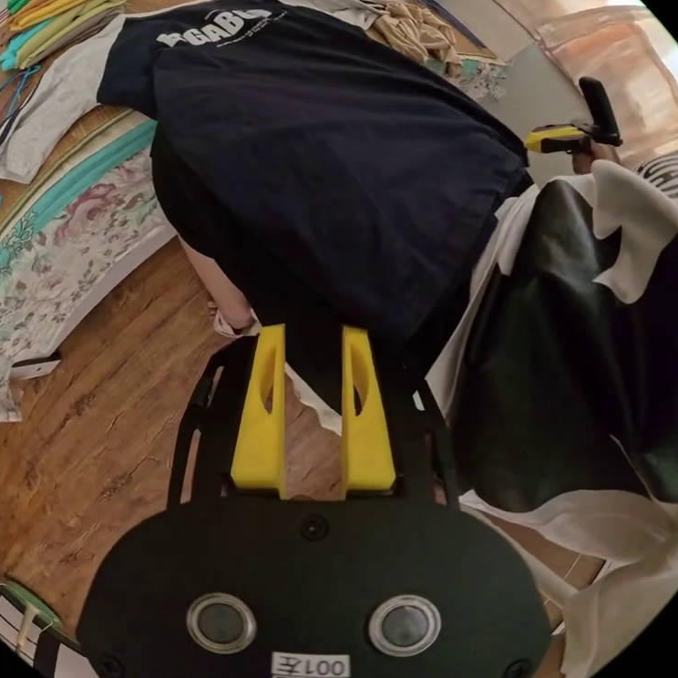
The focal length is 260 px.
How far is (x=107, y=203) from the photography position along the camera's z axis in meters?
0.234

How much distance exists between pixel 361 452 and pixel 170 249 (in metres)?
0.836

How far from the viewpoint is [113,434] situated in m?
0.583

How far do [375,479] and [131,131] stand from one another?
1.327 ft

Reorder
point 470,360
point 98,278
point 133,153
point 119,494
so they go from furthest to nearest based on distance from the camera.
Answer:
point 119,494 → point 98,278 → point 133,153 → point 470,360

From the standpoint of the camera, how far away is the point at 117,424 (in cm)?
59.0

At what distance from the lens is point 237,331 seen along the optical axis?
0.657 metres

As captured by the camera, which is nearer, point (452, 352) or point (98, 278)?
point (452, 352)

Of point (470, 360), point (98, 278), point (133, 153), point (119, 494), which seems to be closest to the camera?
point (470, 360)

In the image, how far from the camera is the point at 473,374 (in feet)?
0.522

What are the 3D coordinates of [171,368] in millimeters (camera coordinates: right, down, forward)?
(-499, 94, 663)

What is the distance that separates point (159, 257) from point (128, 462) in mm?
674

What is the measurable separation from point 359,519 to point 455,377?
0.506 feet

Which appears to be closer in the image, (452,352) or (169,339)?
(452,352)

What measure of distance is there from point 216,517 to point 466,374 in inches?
6.57

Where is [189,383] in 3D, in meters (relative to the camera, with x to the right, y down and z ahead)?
(-0.450, 0.138, 0.685)

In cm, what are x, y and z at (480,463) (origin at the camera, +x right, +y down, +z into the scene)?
(10.6, 9.2, 16.1)

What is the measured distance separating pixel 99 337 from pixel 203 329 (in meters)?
0.351

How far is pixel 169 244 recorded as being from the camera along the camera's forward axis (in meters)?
0.647

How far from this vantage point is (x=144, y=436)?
2.052ft

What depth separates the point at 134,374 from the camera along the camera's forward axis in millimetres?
617

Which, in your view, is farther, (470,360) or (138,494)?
(138,494)

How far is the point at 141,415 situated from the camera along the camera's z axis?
2.049 ft
